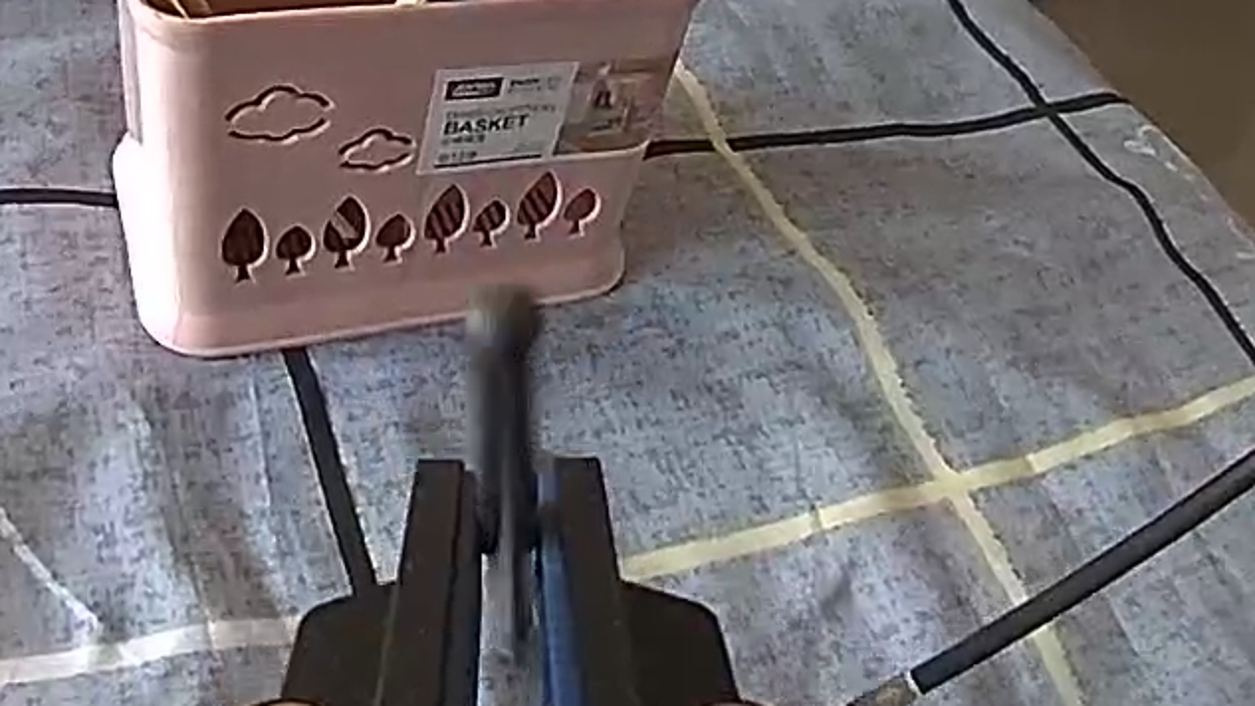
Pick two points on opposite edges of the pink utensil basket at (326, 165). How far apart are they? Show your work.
Physical span ≈ 14.2 cm
Edge pixels: (121, 41), (681, 41)
Span in the image = 681 − 121 = 560 px
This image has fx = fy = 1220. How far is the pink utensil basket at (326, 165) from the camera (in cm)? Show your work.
Distance from the camera = focal length × physical span ÷ span in the image = 1220 × 14.2 ÷ 560 = 30.9 cm
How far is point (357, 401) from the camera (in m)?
0.324
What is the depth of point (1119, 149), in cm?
48.1
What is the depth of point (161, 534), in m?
0.281
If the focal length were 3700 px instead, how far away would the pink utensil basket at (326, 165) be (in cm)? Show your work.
Distance from the camera = focal length × physical span ÷ span in the image = 3700 × 14.2 ÷ 560 = 93.8 cm
